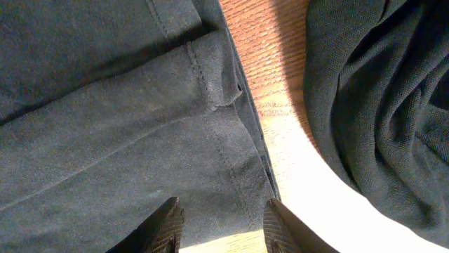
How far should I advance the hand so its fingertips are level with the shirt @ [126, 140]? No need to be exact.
6 cm
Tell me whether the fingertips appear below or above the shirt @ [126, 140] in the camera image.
below
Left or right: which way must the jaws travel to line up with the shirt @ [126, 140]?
left
